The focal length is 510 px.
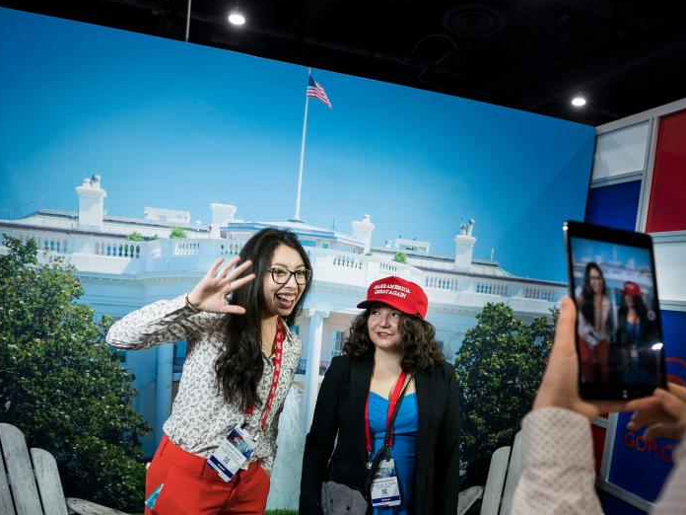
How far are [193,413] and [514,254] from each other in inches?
92.5

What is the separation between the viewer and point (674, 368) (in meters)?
2.72

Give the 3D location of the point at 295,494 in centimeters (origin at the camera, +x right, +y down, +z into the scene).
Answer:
(-30, 150, 323)

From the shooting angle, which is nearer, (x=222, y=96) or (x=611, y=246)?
(x=611, y=246)

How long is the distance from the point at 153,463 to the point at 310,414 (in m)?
1.29

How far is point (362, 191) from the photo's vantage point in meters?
3.18

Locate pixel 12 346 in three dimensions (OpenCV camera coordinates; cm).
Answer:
(-173, 47, 276)

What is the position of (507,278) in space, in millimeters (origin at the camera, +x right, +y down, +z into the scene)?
(1115, 143, 3420)

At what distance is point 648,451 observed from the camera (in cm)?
273

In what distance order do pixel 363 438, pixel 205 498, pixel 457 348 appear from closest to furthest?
pixel 205 498
pixel 363 438
pixel 457 348

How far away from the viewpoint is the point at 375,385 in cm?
245

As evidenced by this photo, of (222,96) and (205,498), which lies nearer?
(205,498)

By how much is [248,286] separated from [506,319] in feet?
6.56

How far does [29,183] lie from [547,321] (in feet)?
10.6

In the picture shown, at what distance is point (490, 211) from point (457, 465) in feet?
5.56

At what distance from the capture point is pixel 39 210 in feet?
9.03

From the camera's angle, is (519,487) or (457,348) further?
(457,348)

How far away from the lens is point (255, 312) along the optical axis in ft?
6.89

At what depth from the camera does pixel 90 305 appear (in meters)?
2.86

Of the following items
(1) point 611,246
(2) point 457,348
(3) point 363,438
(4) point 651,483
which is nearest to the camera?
(1) point 611,246

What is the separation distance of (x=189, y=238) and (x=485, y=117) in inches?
80.1

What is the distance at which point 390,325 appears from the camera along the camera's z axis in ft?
8.13

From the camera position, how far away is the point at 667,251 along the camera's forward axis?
9.37ft
